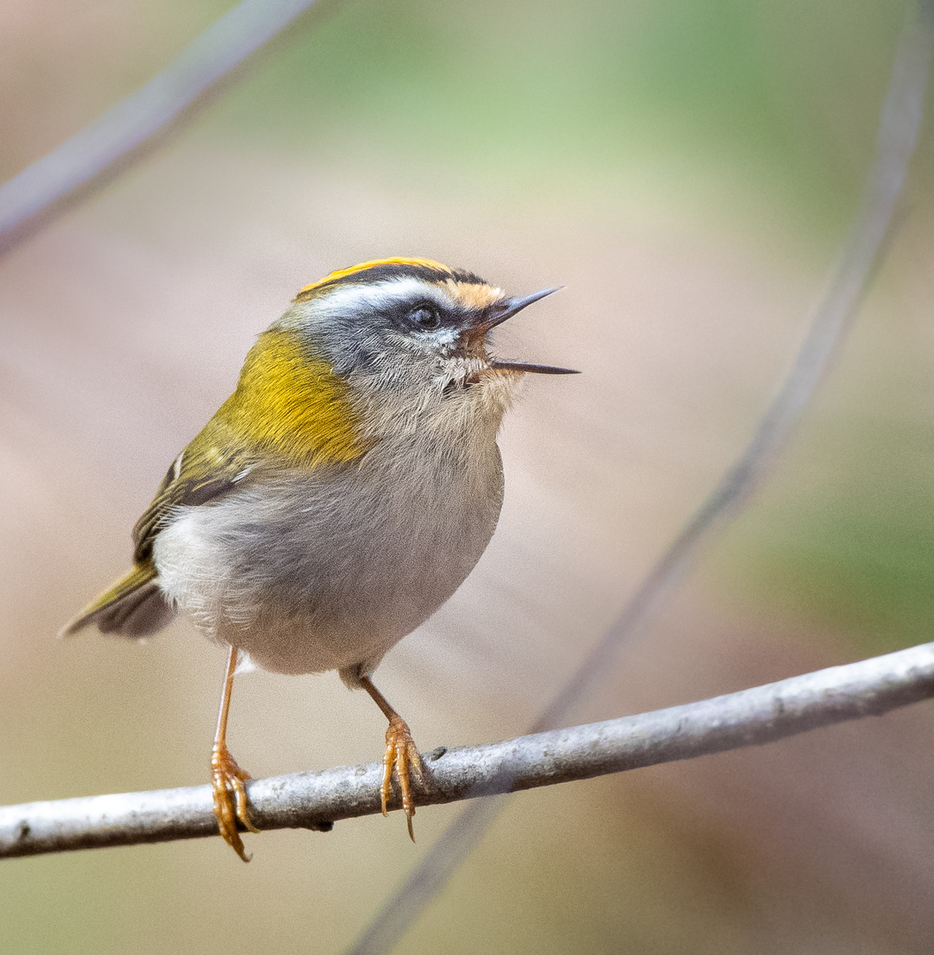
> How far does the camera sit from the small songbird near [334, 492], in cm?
Roughly 12 cm.
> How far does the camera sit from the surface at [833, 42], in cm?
Roughly 12 cm.
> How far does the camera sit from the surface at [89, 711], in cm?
Roughly 14 cm.
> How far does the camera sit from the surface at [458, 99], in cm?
Roughly 13 cm.
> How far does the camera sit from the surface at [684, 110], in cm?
Roughly 11 cm.
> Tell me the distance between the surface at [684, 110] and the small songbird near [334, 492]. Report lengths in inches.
Roughly 2 in.
